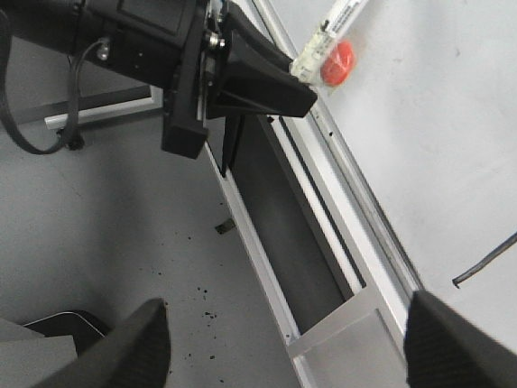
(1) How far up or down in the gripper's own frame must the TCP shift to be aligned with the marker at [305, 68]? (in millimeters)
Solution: up by 55 millimeters
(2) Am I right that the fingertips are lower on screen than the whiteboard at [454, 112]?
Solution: yes
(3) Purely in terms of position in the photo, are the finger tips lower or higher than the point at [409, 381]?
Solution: higher
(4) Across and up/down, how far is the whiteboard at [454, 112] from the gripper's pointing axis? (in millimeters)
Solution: right by 85 millimeters, up by 36 millimeters
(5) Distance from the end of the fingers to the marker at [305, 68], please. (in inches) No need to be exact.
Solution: around 8 inches
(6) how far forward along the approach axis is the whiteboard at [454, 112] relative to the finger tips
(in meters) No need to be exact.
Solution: around 0.13 meters
